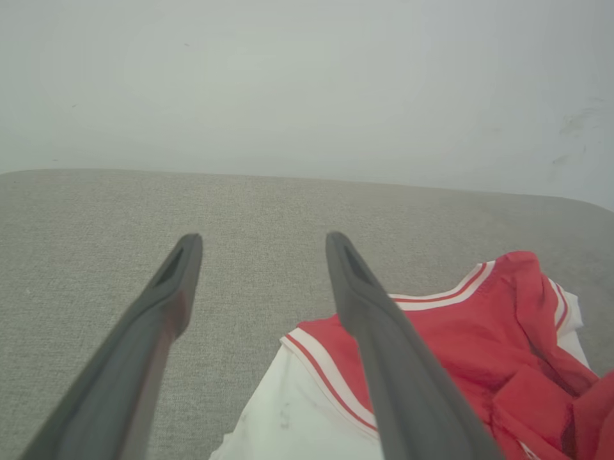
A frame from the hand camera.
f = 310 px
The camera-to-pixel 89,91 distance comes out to 50.5 cm.
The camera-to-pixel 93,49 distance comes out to 47.2 cm.
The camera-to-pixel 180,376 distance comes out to 21.0 cm.
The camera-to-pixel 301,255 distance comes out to 32.8 cm.
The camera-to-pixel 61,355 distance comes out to 20.4 cm.
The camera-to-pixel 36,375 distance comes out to 19.0 cm.
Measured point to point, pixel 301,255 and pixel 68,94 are 52.5 cm apart.
